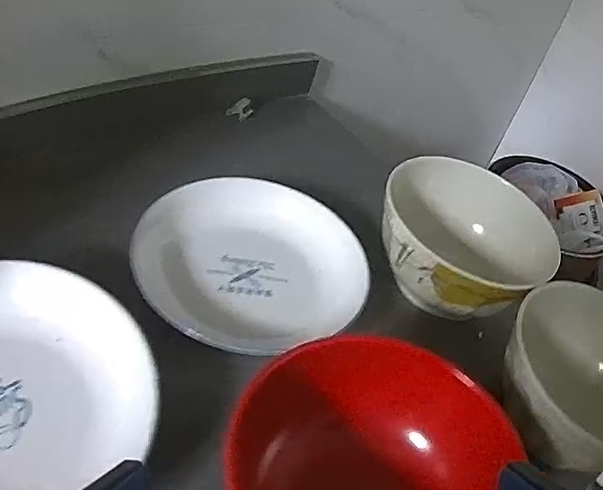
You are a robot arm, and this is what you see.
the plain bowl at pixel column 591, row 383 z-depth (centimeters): 46
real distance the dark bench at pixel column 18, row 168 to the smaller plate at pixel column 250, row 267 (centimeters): 24
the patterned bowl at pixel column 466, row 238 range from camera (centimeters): 56
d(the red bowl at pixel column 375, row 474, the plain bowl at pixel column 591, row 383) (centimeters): 22
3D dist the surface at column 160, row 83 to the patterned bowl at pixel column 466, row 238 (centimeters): 33
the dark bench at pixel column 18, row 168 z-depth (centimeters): 52
